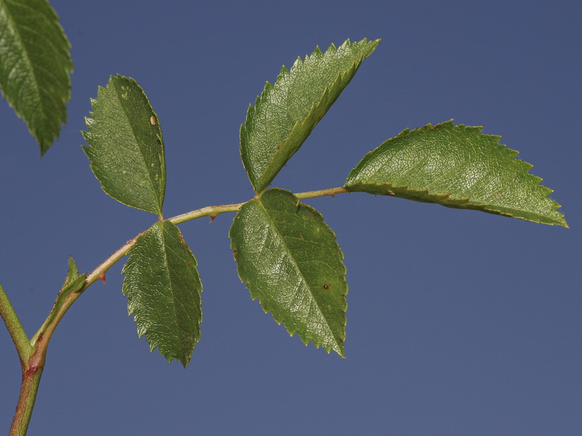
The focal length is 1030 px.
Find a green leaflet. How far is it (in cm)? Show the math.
Location: (455, 173)
Edge pixels: (365, 155), (559, 206)
Size in pixels = √((559 − 365)² + (206 − 155)²) = 201 px
True size ≈ 2.4 cm
Depth = focal length × true size ÷ size in pixels = 1030 × 2.4 ÷ 201 = 12.3 cm
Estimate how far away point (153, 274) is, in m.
0.121
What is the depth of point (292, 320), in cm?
11.8
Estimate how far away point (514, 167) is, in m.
0.123
